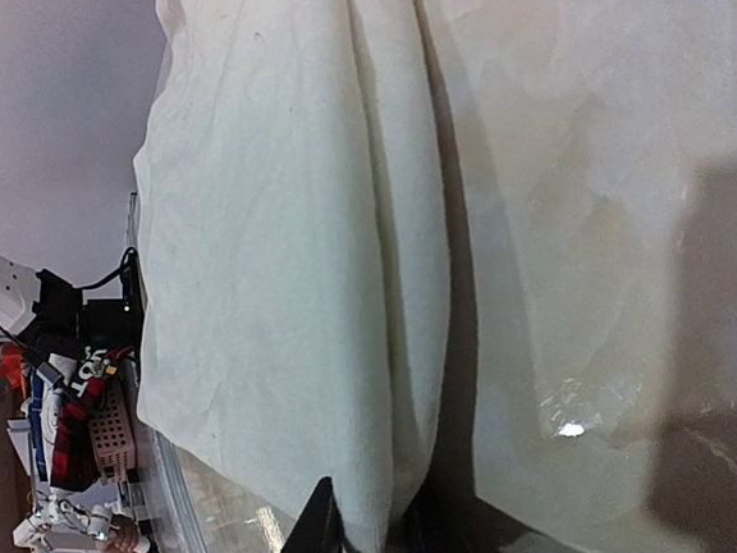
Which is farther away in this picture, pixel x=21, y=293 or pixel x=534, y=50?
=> pixel x=21, y=293
